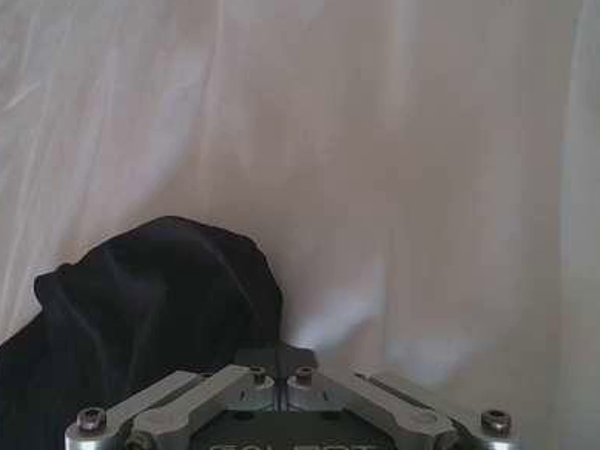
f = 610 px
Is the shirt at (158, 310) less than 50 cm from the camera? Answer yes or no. yes
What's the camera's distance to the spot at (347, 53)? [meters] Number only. 0.258
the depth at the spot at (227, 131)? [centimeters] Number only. 30.4
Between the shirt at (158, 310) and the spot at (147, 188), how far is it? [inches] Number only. 3.9
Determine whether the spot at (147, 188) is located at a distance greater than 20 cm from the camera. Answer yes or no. yes
